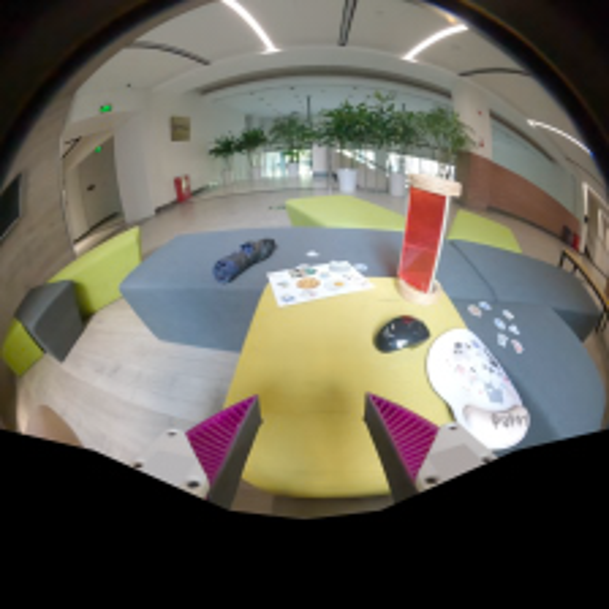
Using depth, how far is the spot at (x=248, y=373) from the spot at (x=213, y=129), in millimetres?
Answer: Approximately 6945 millimetres.
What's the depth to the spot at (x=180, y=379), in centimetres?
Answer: 80 centimetres.
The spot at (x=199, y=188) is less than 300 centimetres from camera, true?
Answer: No
